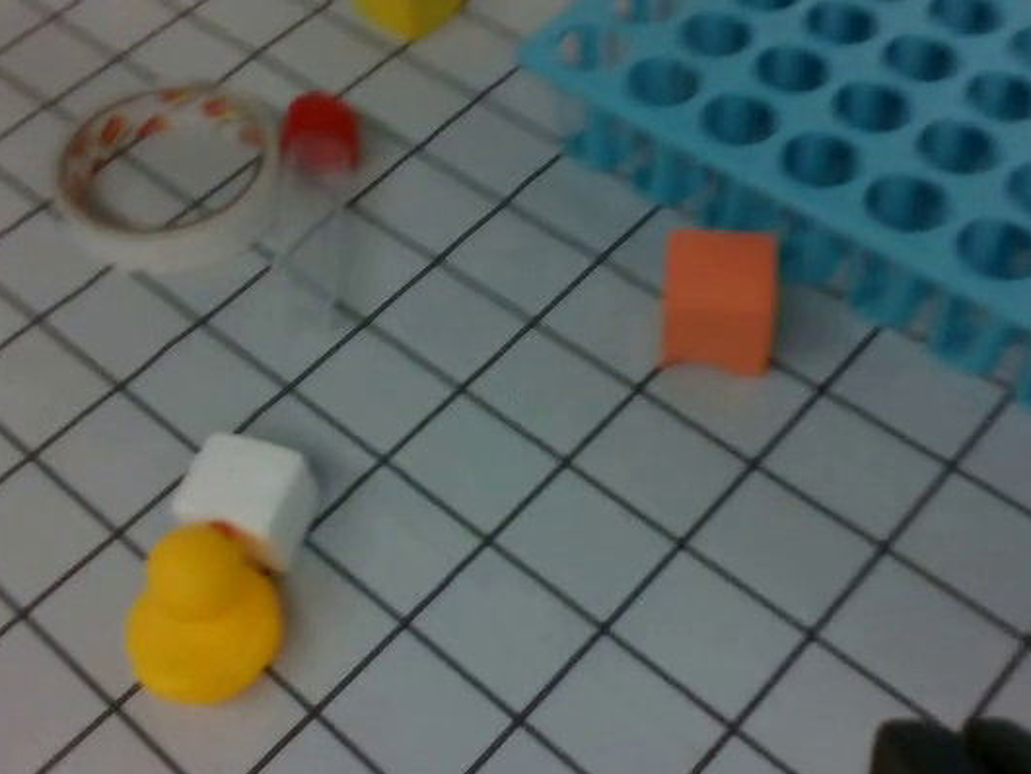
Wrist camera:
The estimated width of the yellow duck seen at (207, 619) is 4.5 centimetres.
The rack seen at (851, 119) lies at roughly 44.7 centimetres from the camera.
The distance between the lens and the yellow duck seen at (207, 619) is 35.6 centimetres.
